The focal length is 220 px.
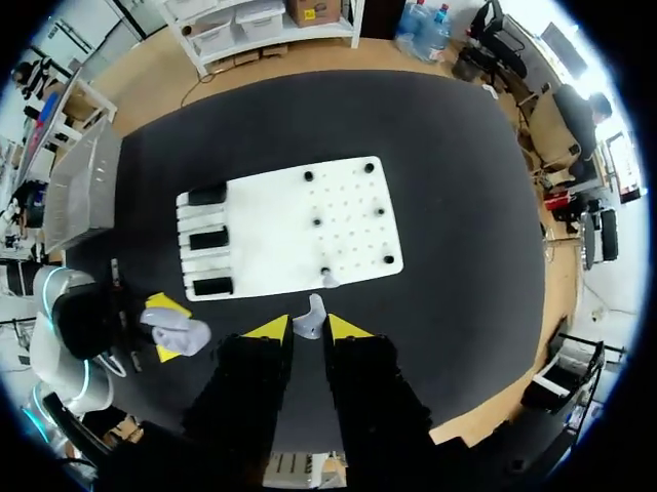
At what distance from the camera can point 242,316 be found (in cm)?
26.6

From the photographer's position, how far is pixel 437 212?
0.875 ft

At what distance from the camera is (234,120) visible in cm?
28.7

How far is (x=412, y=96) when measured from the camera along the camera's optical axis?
0.281 m

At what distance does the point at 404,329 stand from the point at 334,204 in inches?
7.58

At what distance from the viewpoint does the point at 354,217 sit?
0.265 meters

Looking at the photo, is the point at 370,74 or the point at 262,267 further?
the point at 370,74

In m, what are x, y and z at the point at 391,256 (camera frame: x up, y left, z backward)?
(-0.021, -0.091, -0.251)

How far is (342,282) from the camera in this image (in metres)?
0.261

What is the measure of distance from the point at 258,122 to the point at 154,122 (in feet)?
0.792

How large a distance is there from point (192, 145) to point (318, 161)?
20.9cm

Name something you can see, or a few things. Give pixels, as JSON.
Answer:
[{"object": "pale earbud", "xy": [310, 317]}]

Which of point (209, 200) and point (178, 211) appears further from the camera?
point (178, 211)

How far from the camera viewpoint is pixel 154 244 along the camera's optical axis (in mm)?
277

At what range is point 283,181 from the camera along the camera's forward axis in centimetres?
27.0

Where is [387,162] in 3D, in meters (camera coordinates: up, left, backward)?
(0.105, -0.098, -0.273)

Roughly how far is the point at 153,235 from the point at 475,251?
501 millimetres
